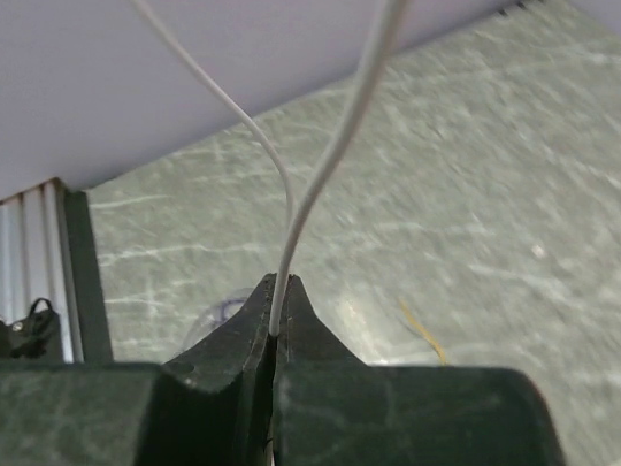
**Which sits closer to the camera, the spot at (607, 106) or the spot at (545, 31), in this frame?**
the spot at (607, 106)

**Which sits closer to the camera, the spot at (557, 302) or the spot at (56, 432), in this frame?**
the spot at (56, 432)

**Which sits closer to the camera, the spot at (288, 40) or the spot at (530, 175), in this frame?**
the spot at (530, 175)

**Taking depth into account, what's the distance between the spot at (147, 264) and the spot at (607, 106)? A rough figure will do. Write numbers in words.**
five hundred sixty millimetres

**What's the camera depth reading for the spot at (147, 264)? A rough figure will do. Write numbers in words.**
five hundred nine millimetres

